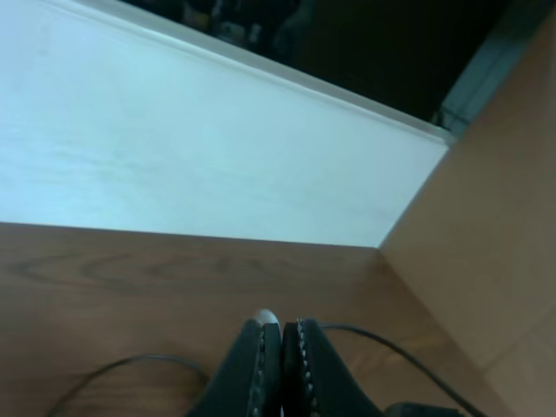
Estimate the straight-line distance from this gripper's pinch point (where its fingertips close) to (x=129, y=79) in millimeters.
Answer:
554

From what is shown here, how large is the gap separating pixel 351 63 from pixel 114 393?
0.801 metres

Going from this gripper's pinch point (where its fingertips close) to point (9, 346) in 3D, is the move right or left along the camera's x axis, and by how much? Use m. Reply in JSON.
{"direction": "left", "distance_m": 0.329}

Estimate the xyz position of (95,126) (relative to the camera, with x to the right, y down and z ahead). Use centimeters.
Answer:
(-27.8, -12.4, 57.3)

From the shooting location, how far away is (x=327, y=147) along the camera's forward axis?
2.612ft

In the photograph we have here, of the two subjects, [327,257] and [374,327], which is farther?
[327,257]

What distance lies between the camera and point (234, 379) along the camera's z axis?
0.063 m

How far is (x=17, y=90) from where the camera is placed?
501 mm

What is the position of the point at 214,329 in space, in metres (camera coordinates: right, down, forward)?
(-0.104, 0.199, 0.619)

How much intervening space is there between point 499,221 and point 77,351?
84.6 cm

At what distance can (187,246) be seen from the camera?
29.85 inches

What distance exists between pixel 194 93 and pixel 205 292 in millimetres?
344

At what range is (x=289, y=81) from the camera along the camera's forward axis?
662mm

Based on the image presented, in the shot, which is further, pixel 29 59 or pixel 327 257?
pixel 327 257

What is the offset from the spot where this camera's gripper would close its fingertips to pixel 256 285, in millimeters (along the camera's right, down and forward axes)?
(-43, 120, 657)

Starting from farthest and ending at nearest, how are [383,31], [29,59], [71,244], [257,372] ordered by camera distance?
[383,31] > [71,244] > [29,59] > [257,372]

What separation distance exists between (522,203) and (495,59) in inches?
14.11

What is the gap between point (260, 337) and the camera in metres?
0.081

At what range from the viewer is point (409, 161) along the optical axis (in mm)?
938

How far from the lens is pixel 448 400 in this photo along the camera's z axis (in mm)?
732

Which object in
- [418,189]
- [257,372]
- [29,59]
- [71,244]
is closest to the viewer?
[257,372]

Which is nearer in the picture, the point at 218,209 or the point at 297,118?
the point at 297,118

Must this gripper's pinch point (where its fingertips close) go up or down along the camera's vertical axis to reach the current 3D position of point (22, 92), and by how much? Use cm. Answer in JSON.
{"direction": "up", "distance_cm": 19.1}

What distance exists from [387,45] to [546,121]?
38.0 centimetres

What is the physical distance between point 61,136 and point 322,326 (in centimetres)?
55.9

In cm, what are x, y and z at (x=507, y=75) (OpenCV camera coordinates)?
(51.3, -29.6, 82.9)

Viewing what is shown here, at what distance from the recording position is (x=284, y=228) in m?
0.896
